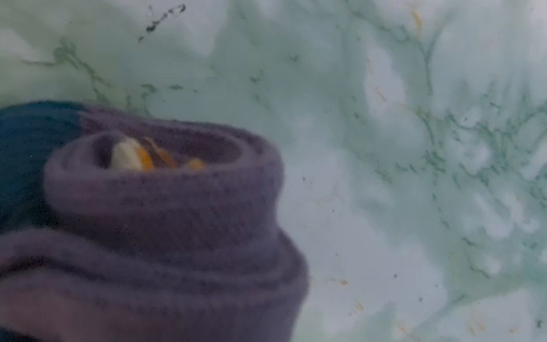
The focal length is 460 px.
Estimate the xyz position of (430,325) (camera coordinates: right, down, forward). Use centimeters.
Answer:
(5.5, 5.2, 19.5)

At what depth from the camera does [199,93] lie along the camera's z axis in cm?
11.7

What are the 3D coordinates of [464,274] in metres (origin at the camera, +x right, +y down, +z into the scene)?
(0.069, 0.035, 0.202)

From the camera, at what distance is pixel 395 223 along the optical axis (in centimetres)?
17.3

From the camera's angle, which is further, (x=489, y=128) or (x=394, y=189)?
(x=489, y=128)

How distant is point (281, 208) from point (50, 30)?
81 mm

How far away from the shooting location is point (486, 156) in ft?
0.642

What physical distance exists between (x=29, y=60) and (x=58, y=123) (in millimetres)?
15

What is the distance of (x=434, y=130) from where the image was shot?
175mm

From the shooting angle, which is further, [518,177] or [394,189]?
[518,177]

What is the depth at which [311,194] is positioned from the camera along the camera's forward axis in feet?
0.485

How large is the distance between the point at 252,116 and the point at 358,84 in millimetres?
40

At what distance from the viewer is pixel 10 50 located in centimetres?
8.7

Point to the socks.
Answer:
(124, 240)

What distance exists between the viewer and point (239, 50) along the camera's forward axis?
121mm

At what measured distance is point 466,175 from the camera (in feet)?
0.626

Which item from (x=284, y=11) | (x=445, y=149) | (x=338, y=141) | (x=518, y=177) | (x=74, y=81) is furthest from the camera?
(x=518, y=177)
